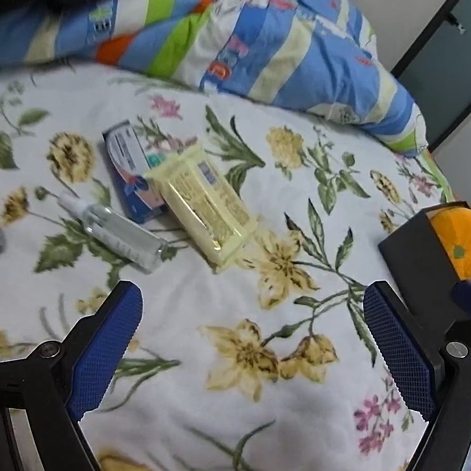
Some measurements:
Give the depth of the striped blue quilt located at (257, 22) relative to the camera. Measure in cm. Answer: I'd estimate 52.0 centimeters.
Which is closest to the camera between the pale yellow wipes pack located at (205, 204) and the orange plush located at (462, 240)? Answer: The closer one is the pale yellow wipes pack.
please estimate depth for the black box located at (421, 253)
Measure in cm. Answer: It's 44.3 centimeters away.
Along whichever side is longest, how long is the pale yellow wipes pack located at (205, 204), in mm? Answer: Approximately 147 millimeters.
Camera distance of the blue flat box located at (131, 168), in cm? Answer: The camera is 37.3 centimeters from the blue flat box located at (131, 168).
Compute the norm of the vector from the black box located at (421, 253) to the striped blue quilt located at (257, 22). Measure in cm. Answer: I get 49.1 centimeters.
